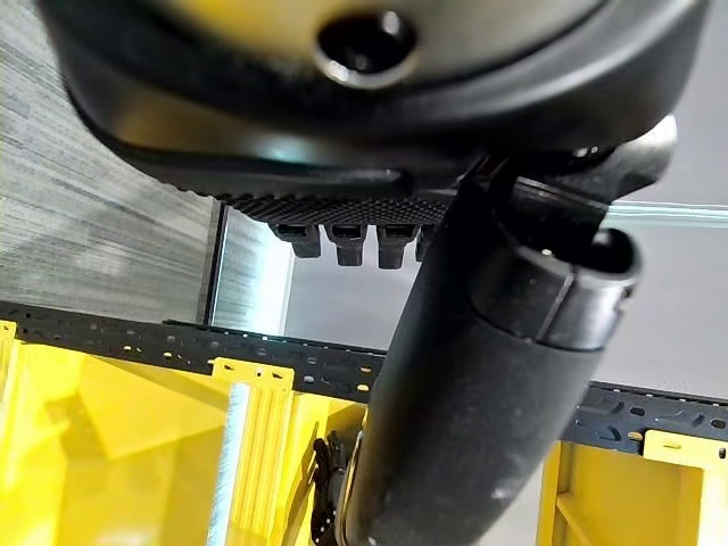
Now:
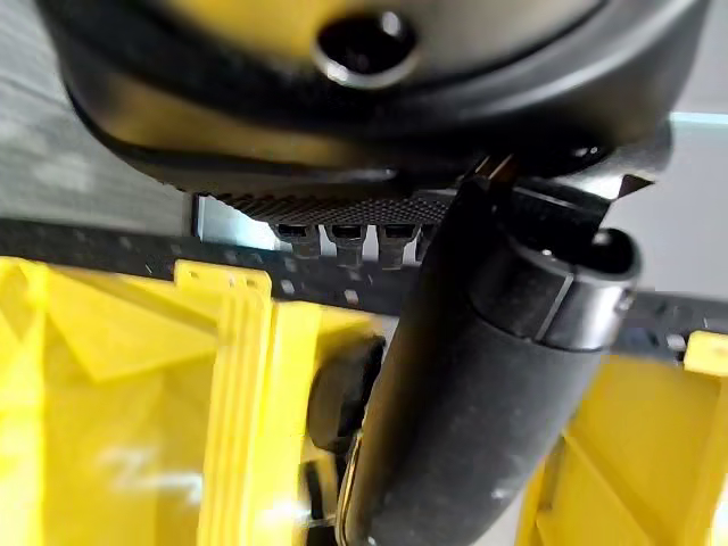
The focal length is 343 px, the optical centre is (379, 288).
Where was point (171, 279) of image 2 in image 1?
[210, 373]
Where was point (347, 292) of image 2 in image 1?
[360, 386]
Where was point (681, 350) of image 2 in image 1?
[640, 444]
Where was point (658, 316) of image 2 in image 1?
[618, 413]
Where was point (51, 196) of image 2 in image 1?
[86, 280]
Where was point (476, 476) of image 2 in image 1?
on the gripper
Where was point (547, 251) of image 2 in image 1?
on the gripper
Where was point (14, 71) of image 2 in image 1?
[67, 174]
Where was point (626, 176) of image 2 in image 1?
on the gripper
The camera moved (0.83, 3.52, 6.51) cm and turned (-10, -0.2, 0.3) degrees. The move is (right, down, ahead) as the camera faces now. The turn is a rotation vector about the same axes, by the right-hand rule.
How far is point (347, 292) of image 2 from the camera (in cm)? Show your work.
Same point in image 1: (360, 386)
Lens distortion: small
With the camera's turn undone = (360, 386) rotated by (10, 0.2, -0.3) degrees = (362, 324)
Shift in y = 324 − 292 = 32 px
Pixels from centre = 324 − 288 = 36 px
Depth = (focal length × move down − pixels from centre × move ahead) / shift = (343 × 3.52 − 36 × 6.51) / 32 = (1207.36 − 234.36) / 32 = 973 / 32 = 30.4 cm
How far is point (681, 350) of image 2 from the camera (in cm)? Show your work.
Same point in image 1: (640, 444)
Lens distortion: small
With the camera's turn undone = (640, 444) rotated by (10, 0.2, -0.3) degrees = (627, 375)
Shift in x = 627 − 681 = -54 px
Pixels from centre = 627 − 379 = 248 px
Depth = (focal length × move right − pixels from centre × move ahead) / shift = (343 × 0.83 − 248 × 6.51) / (-54) = (284.69 − 1614.48) / (-54) = -1329.79 / (-54) = 24.6 cm
